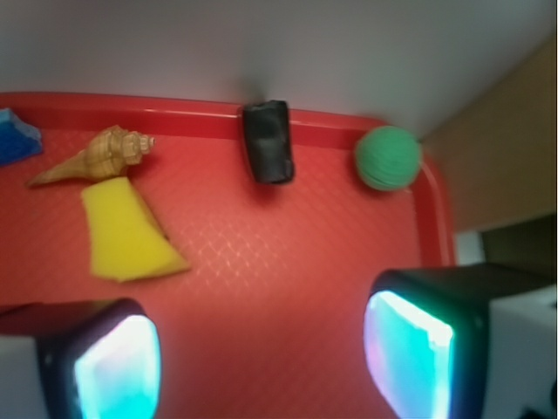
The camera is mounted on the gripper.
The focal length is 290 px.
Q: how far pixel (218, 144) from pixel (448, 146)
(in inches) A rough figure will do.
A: roughly 6 in
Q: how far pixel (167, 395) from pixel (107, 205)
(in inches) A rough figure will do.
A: roughly 4 in
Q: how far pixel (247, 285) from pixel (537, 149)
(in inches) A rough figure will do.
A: roughly 7 in
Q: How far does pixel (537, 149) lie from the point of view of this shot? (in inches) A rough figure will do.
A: roughly 5 in
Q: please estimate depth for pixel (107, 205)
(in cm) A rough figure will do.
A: roughly 15 cm
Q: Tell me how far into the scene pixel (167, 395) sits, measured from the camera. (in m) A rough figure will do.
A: roughly 0.15 m
